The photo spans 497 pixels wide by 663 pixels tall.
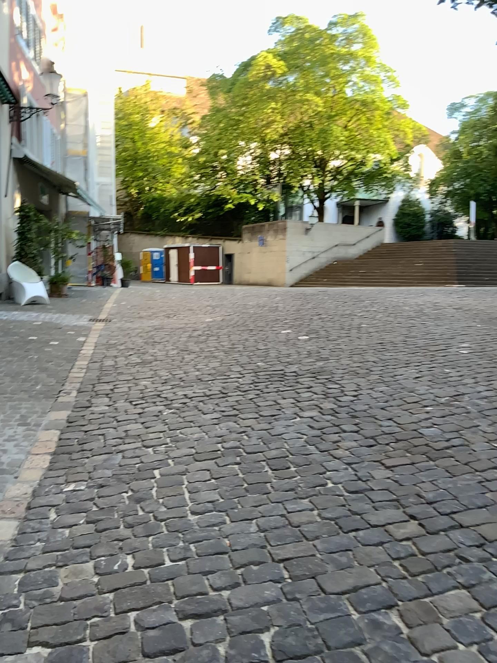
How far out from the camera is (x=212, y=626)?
1.92 metres

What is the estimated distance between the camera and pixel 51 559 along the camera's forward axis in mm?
2354

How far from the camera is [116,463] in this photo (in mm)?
3363

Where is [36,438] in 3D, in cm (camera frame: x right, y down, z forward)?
(-147, 79, 383)

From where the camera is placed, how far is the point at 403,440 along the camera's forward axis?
3670mm

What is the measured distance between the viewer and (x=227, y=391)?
4.89 metres

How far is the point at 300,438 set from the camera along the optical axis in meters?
3.76

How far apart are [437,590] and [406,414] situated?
7.09 feet

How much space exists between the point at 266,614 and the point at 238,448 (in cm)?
163

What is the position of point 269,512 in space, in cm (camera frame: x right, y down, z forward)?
(11, 94, 273)

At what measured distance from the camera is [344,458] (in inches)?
134

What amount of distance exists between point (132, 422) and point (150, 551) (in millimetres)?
1821

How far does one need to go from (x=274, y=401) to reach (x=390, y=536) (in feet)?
7.04

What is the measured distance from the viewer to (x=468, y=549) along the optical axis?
7.80ft

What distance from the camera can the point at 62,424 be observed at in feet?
13.5

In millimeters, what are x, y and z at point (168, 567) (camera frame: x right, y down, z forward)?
(-328, 1004, 2273)

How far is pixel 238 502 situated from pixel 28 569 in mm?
1032
